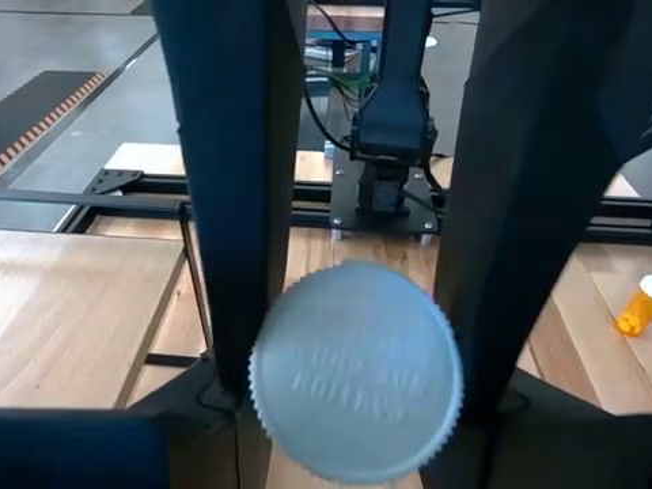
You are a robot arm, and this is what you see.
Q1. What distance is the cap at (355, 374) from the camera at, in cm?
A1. The distance from the camera to the cap at (355, 374) is 5.9 centimeters.

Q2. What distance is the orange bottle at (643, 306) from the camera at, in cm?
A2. The distance from the camera to the orange bottle at (643, 306) is 41.8 centimeters.

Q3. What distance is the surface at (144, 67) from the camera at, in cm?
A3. The distance from the camera to the surface at (144, 67) is 318.7 centimeters.

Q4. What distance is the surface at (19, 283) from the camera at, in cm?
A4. The distance from the camera to the surface at (19, 283) is 26.5 centimeters.

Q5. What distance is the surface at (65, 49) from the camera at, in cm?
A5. The distance from the camera to the surface at (65, 49) is 341.2 centimeters.

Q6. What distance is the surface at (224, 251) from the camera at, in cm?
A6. The distance from the camera to the surface at (224, 251) is 5.8 centimeters.

